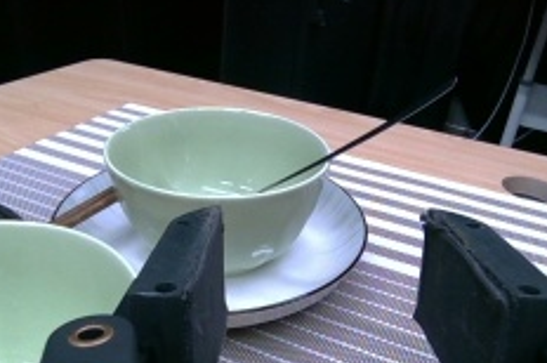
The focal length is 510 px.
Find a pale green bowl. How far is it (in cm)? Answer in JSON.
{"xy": [194, 159], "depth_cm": 33.3}
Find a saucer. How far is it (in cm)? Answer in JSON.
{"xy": [277, 288], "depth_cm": 28.3}
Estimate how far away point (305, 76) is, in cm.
159.7
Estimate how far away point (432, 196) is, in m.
0.406
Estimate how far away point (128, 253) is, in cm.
30.4
